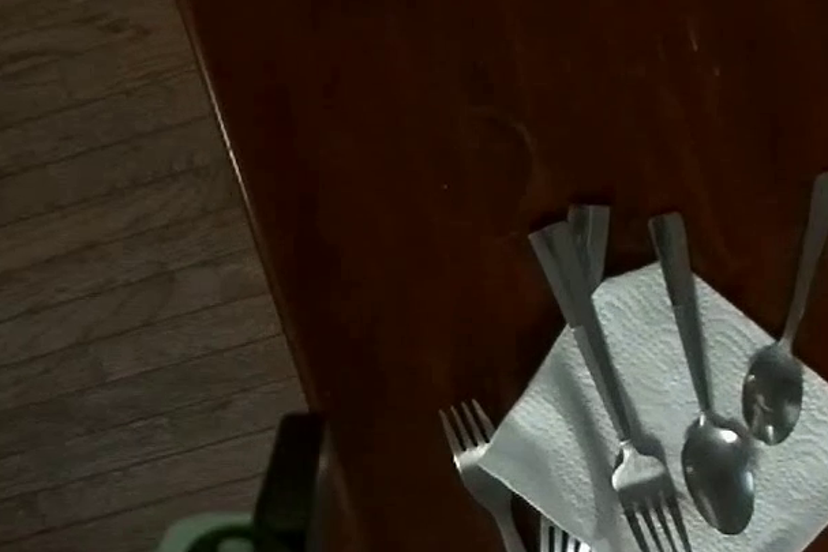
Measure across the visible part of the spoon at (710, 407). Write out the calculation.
Real size ~ 12.9 cm
Endpoints: (692, 272), (727, 534)
Apparent size = sqrt((727 - 692)**2 + (534 - 272)**2) = 264 px
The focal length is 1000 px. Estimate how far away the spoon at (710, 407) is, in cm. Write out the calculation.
Depth = focal length * real size / apparent size = 1000 * 12.9 / 264 = 48.9 cm
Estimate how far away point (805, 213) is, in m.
0.48
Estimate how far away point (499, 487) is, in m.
0.51
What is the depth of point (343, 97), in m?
0.48
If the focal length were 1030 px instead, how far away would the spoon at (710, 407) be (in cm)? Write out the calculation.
Depth = focal length * real size / apparent size = 1030 * 12.9 / 264 = 50.3 cm
